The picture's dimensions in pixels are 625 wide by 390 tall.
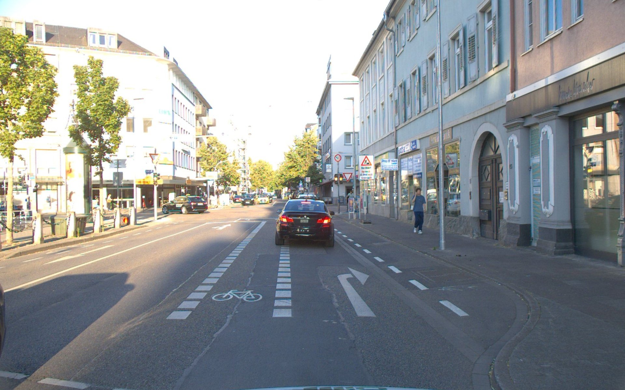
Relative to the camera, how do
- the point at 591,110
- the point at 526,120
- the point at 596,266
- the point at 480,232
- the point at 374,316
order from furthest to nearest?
the point at 480,232 → the point at 526,120 → the point at 591,110 → the point at 596,266 → the point at 374,316

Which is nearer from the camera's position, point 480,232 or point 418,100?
point 480,232

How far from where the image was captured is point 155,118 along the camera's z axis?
194 ft

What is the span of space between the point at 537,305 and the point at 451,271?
3.47m

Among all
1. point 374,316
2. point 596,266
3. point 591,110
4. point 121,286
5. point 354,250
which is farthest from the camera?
point 354,250

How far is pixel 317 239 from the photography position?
15.9 metres

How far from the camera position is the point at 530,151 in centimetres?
1380

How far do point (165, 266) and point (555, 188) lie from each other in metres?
9.12

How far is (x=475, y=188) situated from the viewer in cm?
1780

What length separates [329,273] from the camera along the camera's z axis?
1103 centimetres

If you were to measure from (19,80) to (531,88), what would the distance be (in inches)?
682

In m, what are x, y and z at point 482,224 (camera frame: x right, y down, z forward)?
(5.55, 1.04, 17.64)

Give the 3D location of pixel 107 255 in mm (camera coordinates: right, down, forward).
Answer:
(-6041, 1759, 15149)

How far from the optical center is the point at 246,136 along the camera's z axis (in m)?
39.3

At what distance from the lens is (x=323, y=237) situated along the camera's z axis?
15.8 metres

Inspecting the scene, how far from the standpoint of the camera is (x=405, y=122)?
27.2 metres

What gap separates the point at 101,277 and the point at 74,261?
4336 mm

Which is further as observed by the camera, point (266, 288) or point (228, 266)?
point (228, 266)

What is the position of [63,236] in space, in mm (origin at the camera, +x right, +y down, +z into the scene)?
(-10941, 1843, 22680)

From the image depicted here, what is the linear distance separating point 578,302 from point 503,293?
4.06ft

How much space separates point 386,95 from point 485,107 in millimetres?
16408

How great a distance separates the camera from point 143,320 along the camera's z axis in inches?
264

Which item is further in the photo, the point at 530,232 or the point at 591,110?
the point at 530,232
